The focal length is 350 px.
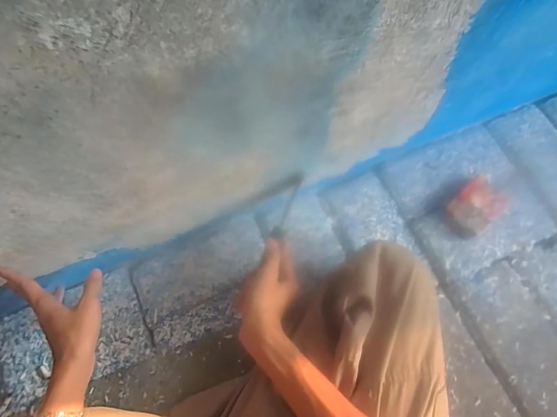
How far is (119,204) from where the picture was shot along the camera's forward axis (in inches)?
16.13

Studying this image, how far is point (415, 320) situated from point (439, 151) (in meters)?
0.319

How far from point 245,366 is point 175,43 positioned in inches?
16.22

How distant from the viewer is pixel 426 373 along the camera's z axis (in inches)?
14.75

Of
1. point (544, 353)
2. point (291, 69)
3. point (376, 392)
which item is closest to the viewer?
point (291, 69)

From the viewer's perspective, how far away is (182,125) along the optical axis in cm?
33.8

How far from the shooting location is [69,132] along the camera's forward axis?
0.938 ft

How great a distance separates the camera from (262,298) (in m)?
0.400

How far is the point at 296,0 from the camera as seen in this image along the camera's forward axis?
0.864 feet

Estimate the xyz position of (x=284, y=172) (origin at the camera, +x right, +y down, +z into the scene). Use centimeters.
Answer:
(0.9, -5.3, 50.7)

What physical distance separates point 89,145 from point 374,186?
0.420 meters

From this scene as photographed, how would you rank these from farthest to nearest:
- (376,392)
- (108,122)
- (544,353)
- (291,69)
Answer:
1. (544,353)
2. (376,392)
3. (291,69)
4. (108,122)

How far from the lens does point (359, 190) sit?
0.573 metres

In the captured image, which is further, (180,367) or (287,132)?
(180,367)

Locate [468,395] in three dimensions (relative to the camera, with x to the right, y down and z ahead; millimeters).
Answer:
(257, 254, 474)

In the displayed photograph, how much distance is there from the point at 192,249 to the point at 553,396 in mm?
539

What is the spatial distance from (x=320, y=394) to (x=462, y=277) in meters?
0.298

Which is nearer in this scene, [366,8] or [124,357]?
[366,8]

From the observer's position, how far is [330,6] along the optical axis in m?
0.280

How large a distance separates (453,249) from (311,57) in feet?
1.237

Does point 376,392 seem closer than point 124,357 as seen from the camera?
Yes

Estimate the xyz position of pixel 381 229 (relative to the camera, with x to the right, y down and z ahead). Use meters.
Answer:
(0.163, 0.034, 0.556)

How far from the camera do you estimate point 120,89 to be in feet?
0.900
